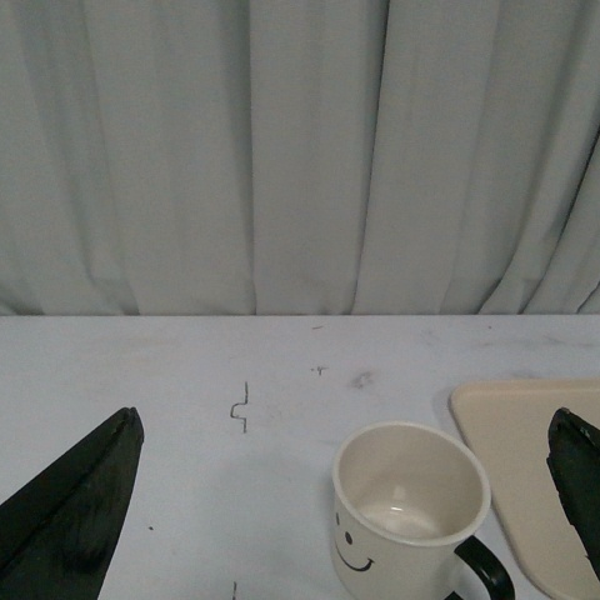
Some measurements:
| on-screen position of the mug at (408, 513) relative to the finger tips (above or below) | Below |
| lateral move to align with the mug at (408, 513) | Right by 0.082 m |
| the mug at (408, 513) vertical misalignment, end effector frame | Down by 0.257 m |
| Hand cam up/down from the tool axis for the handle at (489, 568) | Down |
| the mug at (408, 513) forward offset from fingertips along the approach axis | 0.173 m |
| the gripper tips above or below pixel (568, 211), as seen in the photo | Below |
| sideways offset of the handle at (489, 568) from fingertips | Right by 0.097 m |
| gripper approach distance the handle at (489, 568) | 0.080 m |
